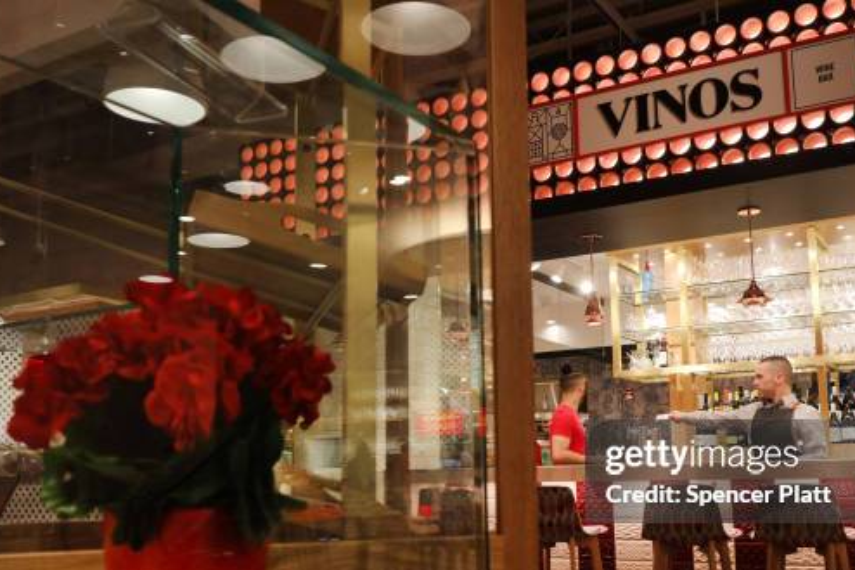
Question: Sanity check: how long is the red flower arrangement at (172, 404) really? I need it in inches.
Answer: 11.0

